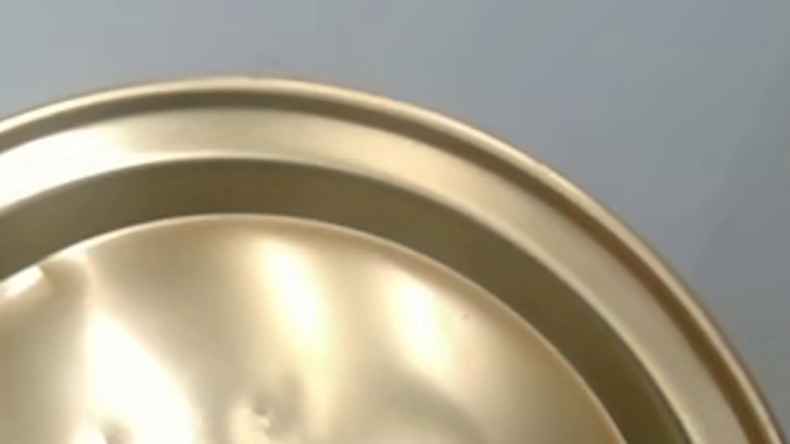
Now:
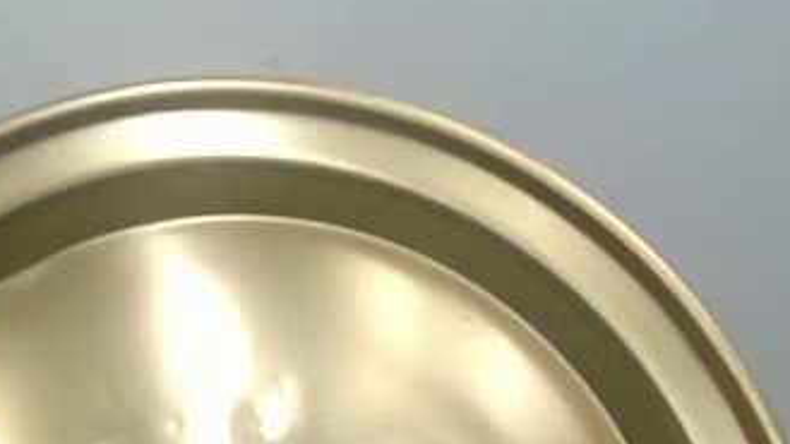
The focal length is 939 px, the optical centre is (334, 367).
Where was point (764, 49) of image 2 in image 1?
out of view
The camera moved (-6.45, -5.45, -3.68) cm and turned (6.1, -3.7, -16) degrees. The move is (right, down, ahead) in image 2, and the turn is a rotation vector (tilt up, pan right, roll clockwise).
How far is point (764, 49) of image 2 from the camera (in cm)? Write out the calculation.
Match in image 1: out of view, so can't triangulate
Estimated depth: about 36.8 cm
